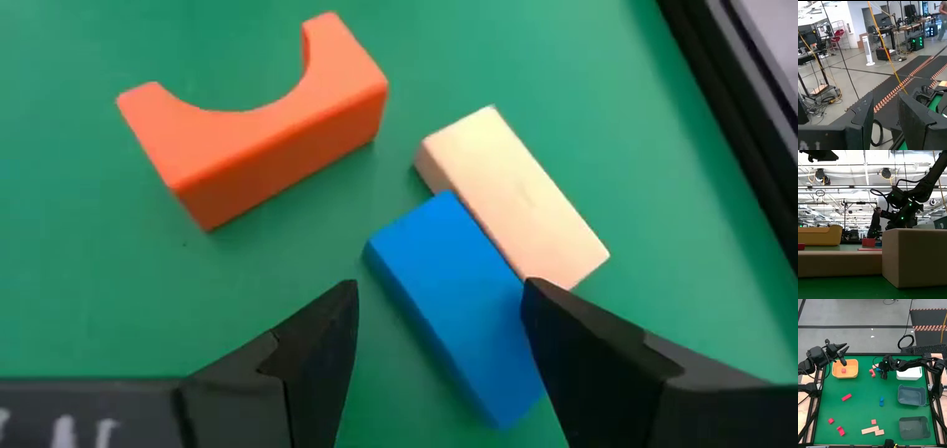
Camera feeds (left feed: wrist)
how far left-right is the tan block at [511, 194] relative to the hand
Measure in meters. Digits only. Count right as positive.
0.022
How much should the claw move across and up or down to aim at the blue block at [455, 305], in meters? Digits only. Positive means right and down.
[0.004, 0.001]
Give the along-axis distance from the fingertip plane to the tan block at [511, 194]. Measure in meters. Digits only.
0.019
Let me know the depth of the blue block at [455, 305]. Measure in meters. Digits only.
0.106
